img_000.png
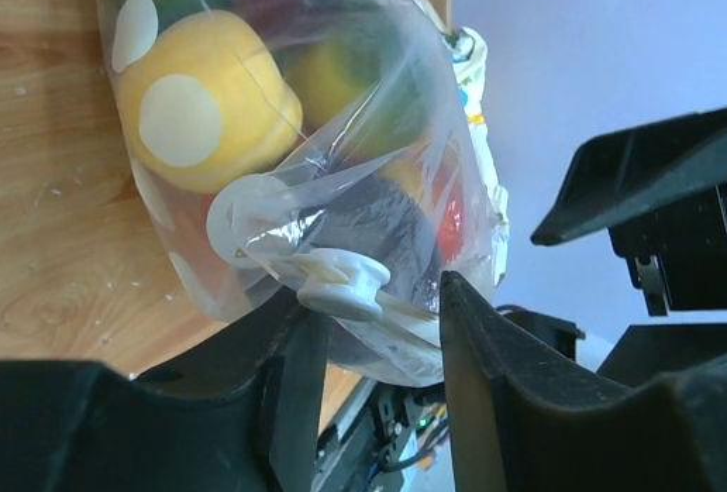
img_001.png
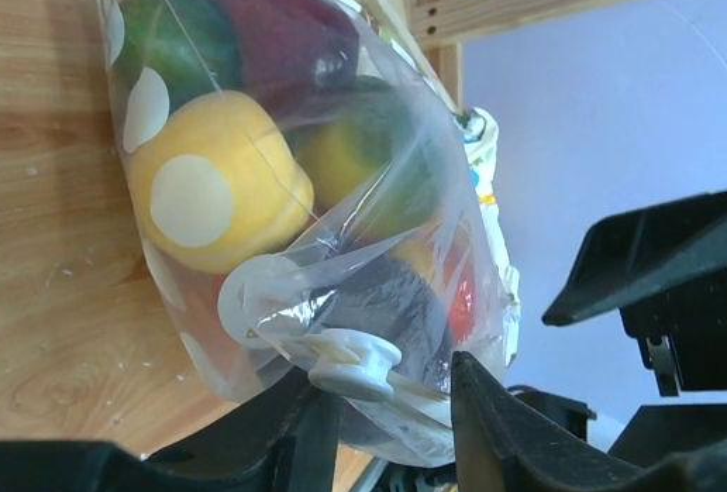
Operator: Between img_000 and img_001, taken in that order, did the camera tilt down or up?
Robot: up
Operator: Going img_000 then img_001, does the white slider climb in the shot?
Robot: no
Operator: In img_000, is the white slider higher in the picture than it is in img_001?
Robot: yes
